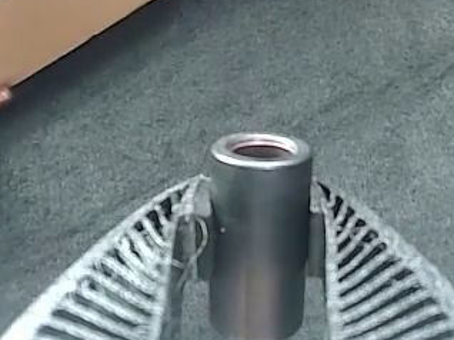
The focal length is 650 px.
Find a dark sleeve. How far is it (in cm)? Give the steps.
Pixel: (257, 242)
Edges: (210, 232), (309, 243)
Size in pixels = sqrt((309 - 210)^2 + (243 - 232)^2) = 100 px
Real size: about 1.9 cm
Depth = focal length * real size / size in pixels = 650 * 1.9 / 100 = 12.3 cm
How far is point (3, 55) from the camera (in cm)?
27.0
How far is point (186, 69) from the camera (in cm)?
26.2
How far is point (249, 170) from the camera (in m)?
0.118
